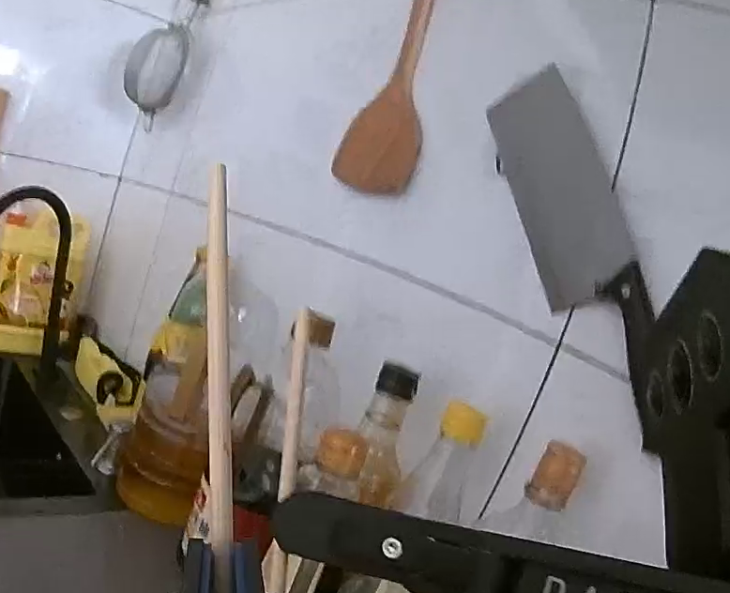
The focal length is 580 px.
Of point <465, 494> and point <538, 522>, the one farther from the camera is point <465, 494>.
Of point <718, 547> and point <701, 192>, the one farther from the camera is point <701, 192>.
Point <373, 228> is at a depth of 0.544 metres.
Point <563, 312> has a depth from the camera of 0.414 metres.
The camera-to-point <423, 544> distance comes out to 0.133 metres.
